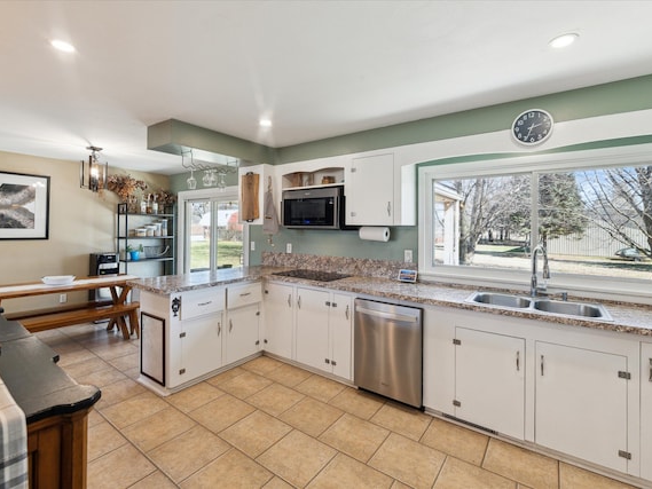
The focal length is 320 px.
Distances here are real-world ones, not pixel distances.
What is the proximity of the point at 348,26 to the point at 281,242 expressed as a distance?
282cm

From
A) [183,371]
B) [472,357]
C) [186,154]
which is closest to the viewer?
[472,357]

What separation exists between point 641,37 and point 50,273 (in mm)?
6682

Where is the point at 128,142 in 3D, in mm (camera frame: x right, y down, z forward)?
(-2331, -1208, 3857)

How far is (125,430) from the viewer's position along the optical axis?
7.51ft

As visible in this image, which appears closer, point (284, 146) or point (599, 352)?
point (599, 352)

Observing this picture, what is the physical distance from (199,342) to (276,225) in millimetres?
1512

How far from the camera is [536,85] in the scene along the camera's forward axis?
229 cm

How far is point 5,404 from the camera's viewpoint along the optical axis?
0.86 meters

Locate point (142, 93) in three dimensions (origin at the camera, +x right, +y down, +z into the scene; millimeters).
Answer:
(-1397, -1154, 2485)

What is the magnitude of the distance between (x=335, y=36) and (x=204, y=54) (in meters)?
0.80

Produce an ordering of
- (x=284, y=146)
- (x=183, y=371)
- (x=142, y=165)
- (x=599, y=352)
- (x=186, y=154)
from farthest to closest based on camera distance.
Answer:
(x=142, y=165) → (x=284, y=146) → (x=186, y=154) → (x=183, y=371) → (x=599, y=352)

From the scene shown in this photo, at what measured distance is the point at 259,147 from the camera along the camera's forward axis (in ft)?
12.9

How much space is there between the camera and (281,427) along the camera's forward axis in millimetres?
2326

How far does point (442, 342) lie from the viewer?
7.91 ft

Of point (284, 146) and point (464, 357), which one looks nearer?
point (464, 357)

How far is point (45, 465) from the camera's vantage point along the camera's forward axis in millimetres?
930

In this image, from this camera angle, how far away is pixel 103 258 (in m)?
4.91

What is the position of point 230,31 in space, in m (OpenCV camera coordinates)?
(-0.51, -1.14, 1.74)

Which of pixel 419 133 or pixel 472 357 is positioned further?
pixel 419 133

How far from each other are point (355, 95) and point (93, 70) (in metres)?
1.81

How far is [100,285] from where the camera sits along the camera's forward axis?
12.6 feet

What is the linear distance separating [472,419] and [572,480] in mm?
587
